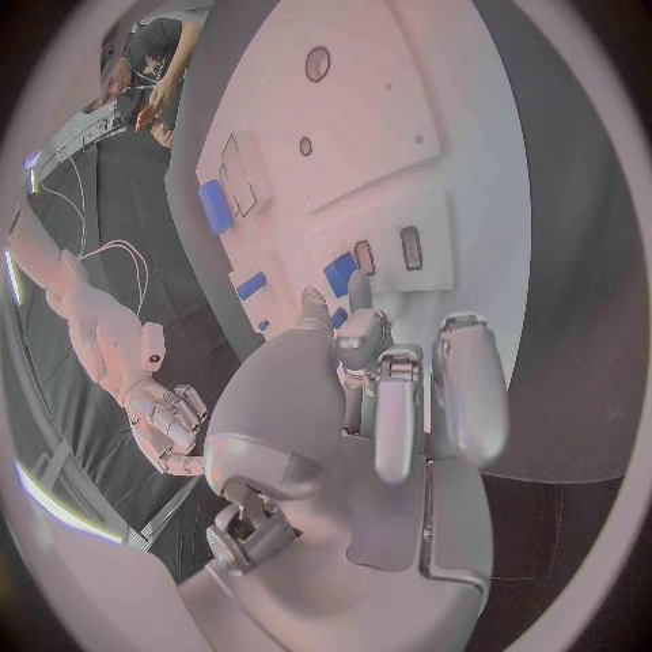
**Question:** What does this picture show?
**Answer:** It shows a robotic hand close to a blue block on a white table, with a second robotic arm off to the left.

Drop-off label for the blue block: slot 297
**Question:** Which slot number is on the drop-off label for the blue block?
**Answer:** Slot 297

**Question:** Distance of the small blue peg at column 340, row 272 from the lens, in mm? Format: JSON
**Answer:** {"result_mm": 132}

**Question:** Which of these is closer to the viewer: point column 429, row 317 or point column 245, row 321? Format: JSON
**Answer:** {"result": "point column 429, row 317"}

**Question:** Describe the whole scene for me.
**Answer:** A grey robotic hand reaches over a white table holding several blue pieces and pale boards with openings cut in them. Another robotic arm and hand is visible on the left, against dark fabric. Part of a person in dark clothing can be seen near the top left.

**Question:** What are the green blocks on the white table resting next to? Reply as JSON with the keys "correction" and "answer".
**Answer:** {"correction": "The blocks on the table are blue, not green.", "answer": "They are next to pale boards with cut-out openings."}

